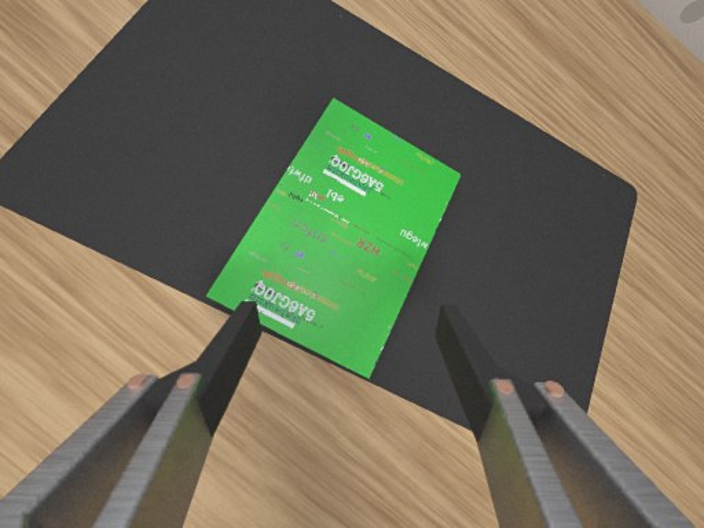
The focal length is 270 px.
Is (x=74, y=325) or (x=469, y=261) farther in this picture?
(x=469, y=261)

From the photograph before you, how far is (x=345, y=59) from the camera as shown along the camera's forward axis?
25.5 cm

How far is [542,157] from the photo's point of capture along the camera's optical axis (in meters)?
0.280

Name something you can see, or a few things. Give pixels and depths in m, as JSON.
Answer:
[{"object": "book", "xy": [340, 239], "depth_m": 0.214}]

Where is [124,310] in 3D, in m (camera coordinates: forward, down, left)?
(0.189, 0.033, 0.162)

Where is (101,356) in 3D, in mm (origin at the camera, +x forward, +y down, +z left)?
(182, 64, 172)

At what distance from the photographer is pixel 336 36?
0.258 meters

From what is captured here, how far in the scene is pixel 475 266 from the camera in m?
0.245

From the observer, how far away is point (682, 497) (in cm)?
24.6

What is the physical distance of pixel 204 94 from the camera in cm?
22.4

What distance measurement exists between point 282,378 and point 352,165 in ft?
0.592

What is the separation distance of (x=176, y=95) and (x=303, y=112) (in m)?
0.103

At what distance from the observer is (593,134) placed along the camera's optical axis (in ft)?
0.983

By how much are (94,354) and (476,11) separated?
1.578 feet

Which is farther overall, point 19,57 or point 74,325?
point 19,57

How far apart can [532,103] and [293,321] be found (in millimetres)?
338

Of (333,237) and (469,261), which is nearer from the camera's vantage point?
(333,237)

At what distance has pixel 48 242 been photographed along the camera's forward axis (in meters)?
0.188
